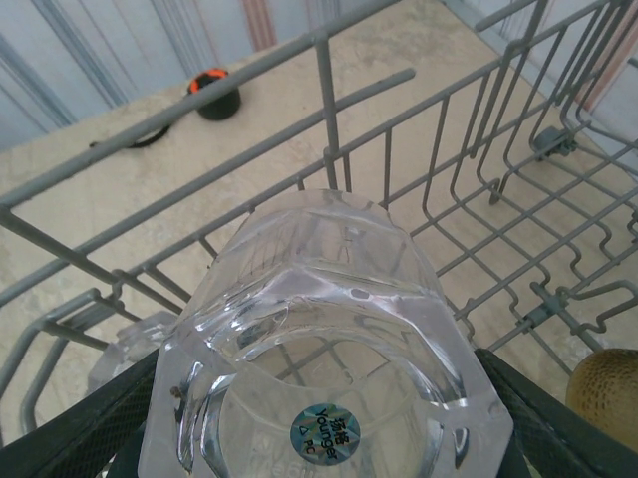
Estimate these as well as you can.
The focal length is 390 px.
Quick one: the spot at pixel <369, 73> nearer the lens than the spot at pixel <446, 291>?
no
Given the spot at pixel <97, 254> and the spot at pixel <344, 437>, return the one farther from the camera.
the spot at pixel <97, 254>
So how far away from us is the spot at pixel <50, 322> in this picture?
18.7cm
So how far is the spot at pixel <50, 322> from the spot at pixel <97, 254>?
22.3cm
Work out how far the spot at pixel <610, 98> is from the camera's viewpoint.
39.3cm
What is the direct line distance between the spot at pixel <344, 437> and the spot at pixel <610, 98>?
46.7cm
